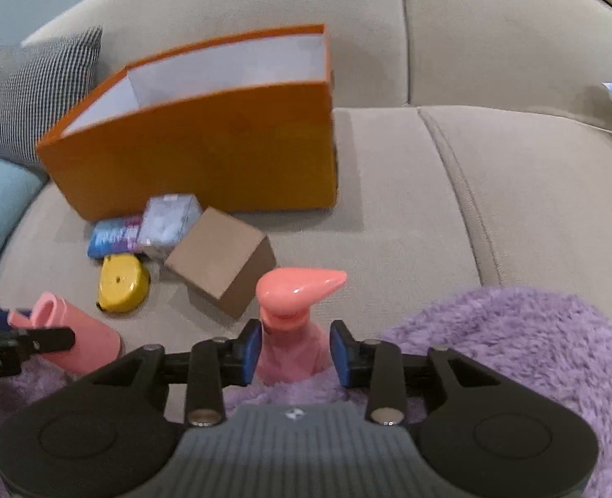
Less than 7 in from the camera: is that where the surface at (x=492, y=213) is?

nope

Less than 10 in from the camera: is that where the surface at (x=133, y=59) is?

nope

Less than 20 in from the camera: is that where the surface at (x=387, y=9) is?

yep

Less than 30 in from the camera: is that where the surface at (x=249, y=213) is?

yep

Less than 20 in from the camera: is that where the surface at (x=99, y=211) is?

yep

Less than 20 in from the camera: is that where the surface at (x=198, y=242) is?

yep

